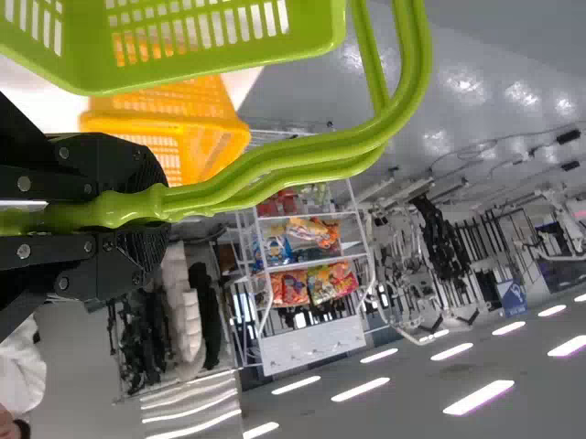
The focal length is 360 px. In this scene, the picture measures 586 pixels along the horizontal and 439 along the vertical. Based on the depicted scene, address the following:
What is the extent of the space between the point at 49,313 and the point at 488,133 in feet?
17.378

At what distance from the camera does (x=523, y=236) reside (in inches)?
315.59

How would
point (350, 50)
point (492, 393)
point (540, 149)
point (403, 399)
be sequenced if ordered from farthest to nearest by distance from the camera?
1. point (403, 399)
2. point (492, 393)
3. point (540, 149)
4. point (350, 50)

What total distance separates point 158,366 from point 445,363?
553.9cm

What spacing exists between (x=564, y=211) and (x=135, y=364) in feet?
22.719

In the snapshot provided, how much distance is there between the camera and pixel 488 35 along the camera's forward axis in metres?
1.941

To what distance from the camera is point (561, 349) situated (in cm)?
575.4

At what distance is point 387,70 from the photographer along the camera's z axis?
205.3 cm

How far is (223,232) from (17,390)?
2.419 metres

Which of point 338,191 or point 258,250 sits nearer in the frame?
point 258,250

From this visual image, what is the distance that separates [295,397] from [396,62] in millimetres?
6675

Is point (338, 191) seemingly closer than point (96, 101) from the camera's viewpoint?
No

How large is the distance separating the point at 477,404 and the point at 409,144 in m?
3.493

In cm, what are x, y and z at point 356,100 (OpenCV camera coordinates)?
(40.9, -73.8, 228.3)

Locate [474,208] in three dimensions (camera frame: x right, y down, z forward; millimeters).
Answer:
(3438, -133, 6743)

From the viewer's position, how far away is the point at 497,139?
11.433 ft

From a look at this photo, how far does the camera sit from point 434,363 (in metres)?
6.948

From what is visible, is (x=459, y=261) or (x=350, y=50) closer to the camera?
(x=350, y=50)

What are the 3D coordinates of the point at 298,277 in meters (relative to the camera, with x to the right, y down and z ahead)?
(0.039, 0.365, 2.133)

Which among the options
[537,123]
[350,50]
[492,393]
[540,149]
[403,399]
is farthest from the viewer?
[403,399]

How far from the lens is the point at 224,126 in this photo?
1.952ft

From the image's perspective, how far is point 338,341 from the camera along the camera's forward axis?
85.95 inches

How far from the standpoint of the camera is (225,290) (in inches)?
181.61
